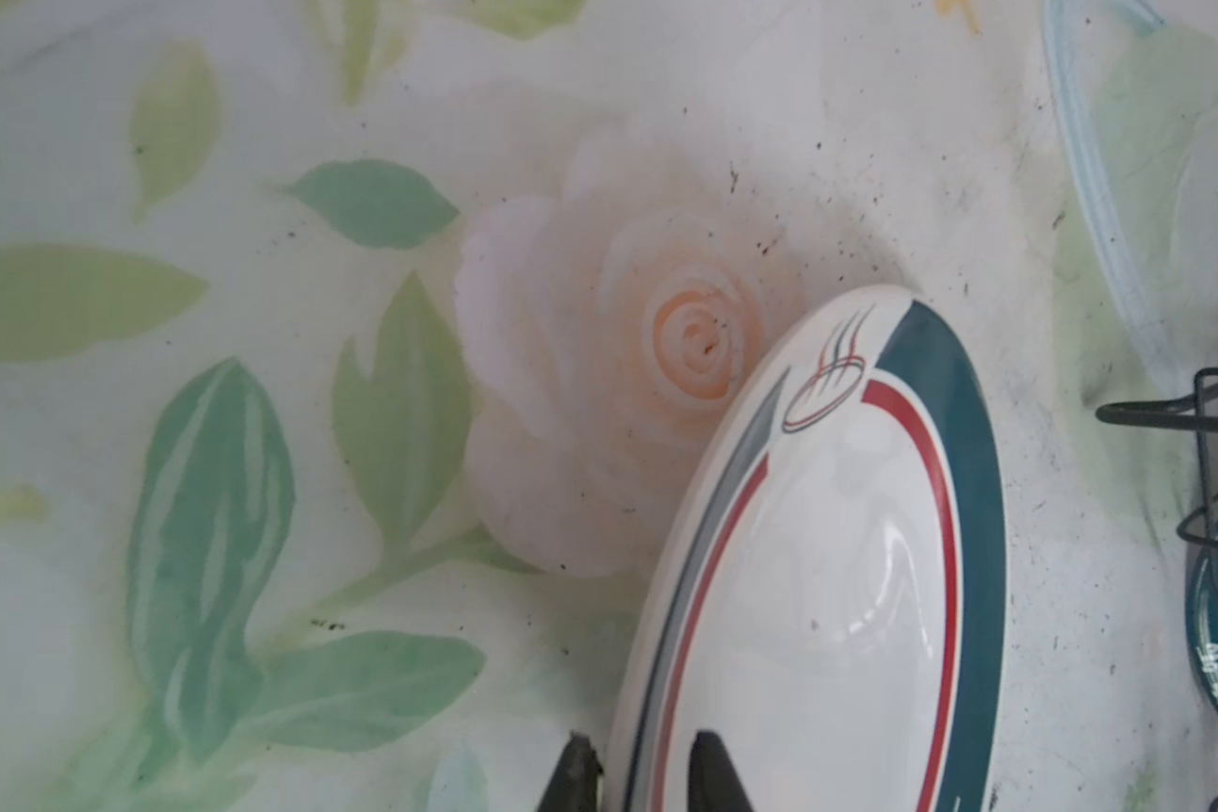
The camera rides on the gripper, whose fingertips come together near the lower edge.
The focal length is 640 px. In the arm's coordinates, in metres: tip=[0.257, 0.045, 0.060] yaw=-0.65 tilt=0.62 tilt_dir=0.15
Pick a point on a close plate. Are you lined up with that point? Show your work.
Close plate: at (817, 641)
Where the gripper would land if lowered straight down: (535, 653)
Gap right in the picture: about 0.072 m
Gap up in the picture: about -0.007 m
Picture right, in the arm's axes = (cos(yaw), sin(yaw)) = (cos(-0.65), sin(-0.65)) = (0.796, -0.605)
Picture up, in the arm's axes = (-sin(yaw), cos(yaw)) = (0.605, 0.796)
Move = gap right * picture right + gap up * picture up = 0.072 * (0.796, -0.605) + (-0.007) * (0.605, 0.796) = (0.053, -0.049) m
Goal = tip + move = (0.257, 0.045) + (0.053, -0.049) = (0.310, -0.004) m
Distance to move = sqrt(0.053^2 + (-0.049)^2) = 0.072 m
Lined up (within 0.02 m)? 0.072 >= 0.02, so no
